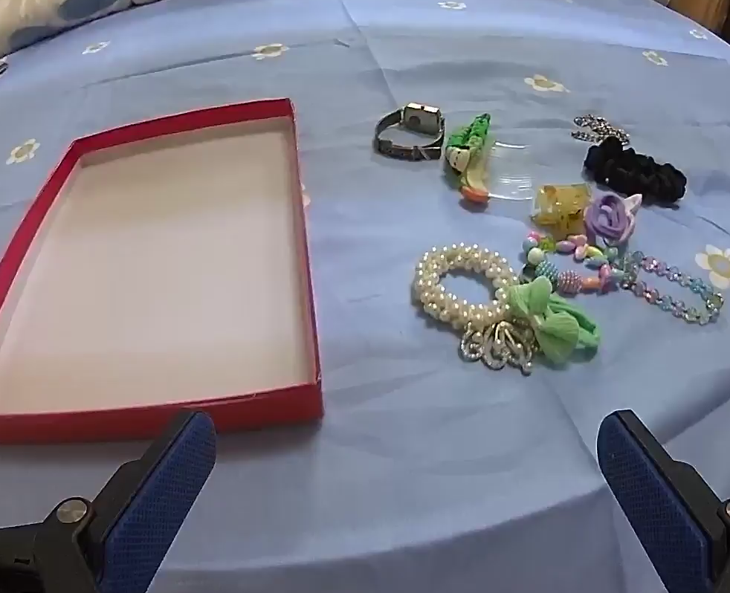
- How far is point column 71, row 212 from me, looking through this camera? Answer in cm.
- 31.1 cm
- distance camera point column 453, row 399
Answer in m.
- 0.203 m
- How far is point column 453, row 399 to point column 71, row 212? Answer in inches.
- 12.5 in
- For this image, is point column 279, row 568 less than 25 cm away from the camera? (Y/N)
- Y
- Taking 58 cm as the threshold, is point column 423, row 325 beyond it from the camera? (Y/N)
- N
